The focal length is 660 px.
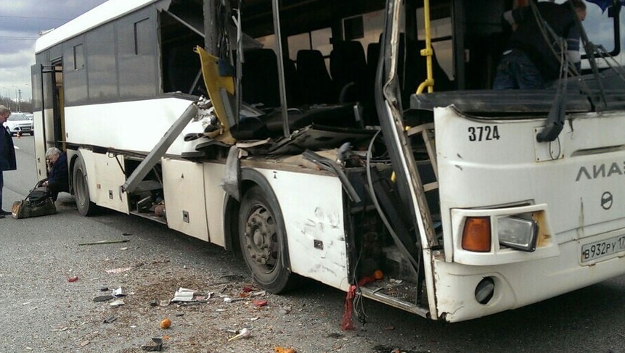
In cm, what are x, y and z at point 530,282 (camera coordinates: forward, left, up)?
(383, -129, -63)

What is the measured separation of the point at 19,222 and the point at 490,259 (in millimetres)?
9111

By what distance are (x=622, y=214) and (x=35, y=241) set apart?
7.54 metres

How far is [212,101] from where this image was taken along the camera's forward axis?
5.99 meters

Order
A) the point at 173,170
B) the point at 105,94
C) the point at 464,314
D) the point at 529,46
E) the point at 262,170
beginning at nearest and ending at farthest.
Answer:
the point at 464,314 → the point at 529,46 → the point at 262,170 → the point at 173,170 → the point at 105,94

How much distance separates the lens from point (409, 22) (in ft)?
16.8

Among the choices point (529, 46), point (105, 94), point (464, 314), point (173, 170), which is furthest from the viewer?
point (105, 94)

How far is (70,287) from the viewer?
658cm

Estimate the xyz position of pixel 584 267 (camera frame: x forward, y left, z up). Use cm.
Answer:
(401, -170, -57)

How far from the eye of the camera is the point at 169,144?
6.91 m

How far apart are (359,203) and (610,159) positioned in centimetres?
164

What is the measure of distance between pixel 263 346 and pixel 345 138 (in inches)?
71.6

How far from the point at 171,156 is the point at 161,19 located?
150 cm

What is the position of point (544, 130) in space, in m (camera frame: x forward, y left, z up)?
(3.69, -1.34, 0.26)

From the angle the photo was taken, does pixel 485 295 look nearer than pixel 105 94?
Yes

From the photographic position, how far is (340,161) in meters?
4.61

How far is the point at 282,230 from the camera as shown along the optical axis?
527 cm

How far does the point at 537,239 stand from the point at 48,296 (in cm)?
462

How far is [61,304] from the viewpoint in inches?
238

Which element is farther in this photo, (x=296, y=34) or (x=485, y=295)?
(x=296, y=34)

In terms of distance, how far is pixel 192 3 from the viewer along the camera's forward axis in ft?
21.8

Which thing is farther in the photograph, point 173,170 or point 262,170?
point 173,170

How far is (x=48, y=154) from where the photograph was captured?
11.9 meters
